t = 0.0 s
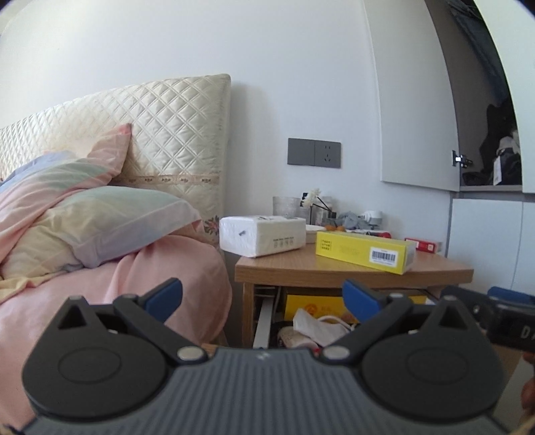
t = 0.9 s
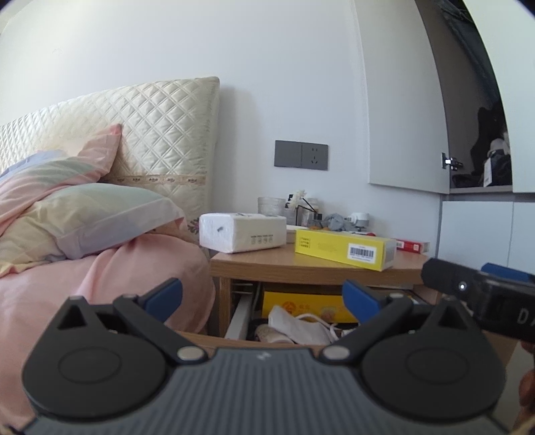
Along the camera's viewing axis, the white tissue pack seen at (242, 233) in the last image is 0.373 m out.
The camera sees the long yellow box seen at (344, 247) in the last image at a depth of 0.341 m.
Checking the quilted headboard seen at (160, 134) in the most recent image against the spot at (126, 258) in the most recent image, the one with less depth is the spot at (126, 258) in the most recent image.
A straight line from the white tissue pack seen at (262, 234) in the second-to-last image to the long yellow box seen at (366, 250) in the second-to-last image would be 0.157 m long.
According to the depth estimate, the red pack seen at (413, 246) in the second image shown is 0.452 m from the camera.
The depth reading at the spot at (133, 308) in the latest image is 0.079 m.
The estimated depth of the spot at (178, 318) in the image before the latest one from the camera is 0.303 m.
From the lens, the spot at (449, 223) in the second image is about 0.693 m away.
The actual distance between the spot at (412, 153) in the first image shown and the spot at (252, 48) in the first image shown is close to 0.663 m.
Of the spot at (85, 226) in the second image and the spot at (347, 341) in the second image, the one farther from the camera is the spot at (85, 226) in the second image.
